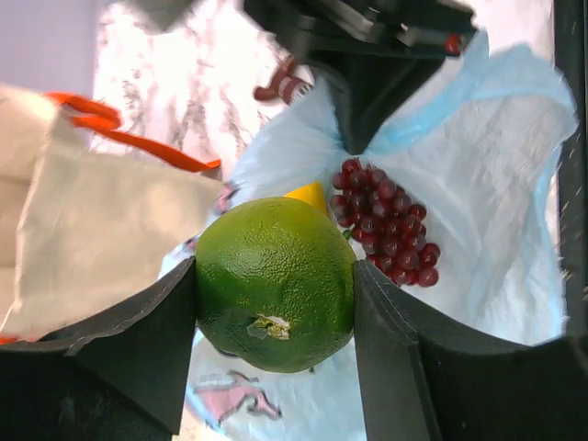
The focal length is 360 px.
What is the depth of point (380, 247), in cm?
38.1
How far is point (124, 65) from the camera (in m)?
0.633
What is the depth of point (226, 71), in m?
0.541
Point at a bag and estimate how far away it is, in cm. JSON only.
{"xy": [90, 220], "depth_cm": 33.4}
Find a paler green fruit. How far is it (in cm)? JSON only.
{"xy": [274, 262], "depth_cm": 12.3}
